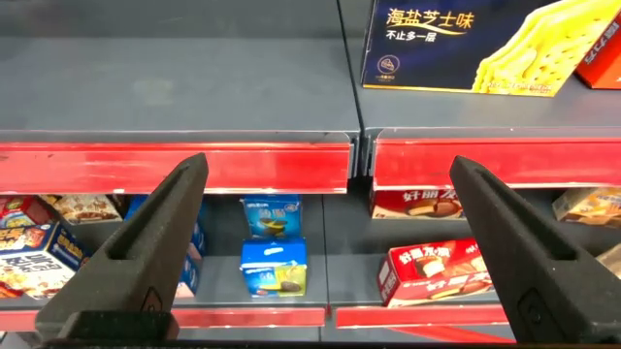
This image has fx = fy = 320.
How far does point [500, 170] sit from the dark blue box at [466, 44]? Round it.
Answer:
10 centimeters.
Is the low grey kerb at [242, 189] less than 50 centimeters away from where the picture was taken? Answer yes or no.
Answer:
The camera can't see the low grey kerb from here.
